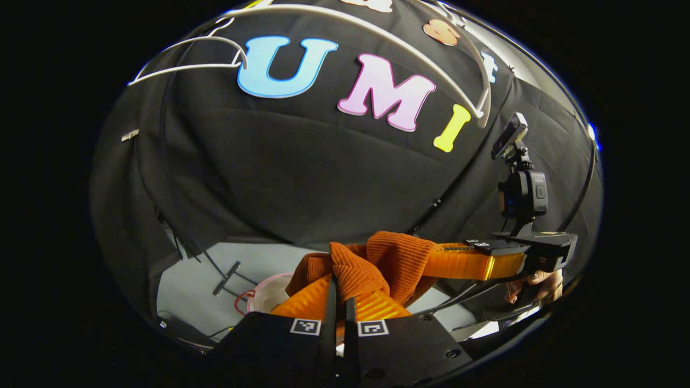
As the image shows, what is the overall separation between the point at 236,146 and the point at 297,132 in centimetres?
24.1

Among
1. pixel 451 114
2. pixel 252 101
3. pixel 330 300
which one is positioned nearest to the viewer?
pixel 330 300

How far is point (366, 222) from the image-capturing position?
3.476 ft

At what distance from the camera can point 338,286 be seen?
103 millimetres

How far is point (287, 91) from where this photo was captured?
0.45 meters

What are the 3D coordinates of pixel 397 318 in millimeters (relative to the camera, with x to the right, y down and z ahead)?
(26, 69, 63)

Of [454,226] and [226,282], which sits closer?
[226,282]

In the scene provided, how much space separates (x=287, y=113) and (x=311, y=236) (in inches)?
31.69

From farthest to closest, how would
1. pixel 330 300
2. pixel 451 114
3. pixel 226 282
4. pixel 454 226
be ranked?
pixel 454 226 > pixel 226 282 > pixel 451 114 > pixel 330 300

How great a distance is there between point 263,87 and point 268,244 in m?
1.10

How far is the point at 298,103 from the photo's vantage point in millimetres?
487

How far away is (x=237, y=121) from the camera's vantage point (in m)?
0.47

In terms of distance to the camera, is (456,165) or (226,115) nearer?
(226,115)

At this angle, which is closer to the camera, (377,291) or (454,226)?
(377,291)

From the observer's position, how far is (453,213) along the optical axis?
1141mm

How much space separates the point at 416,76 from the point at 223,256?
1565 mm

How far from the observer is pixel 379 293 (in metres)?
0.10

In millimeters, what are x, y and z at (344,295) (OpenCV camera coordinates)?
(0, 72, 95)

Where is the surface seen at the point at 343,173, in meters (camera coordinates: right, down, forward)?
(-0.008, -0.113, 0.744)

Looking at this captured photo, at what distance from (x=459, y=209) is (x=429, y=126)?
82.3 centimetres

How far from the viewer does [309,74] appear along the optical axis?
1.372ft

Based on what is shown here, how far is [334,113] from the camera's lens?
0.55 meters

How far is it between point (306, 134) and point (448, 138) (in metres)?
0.69
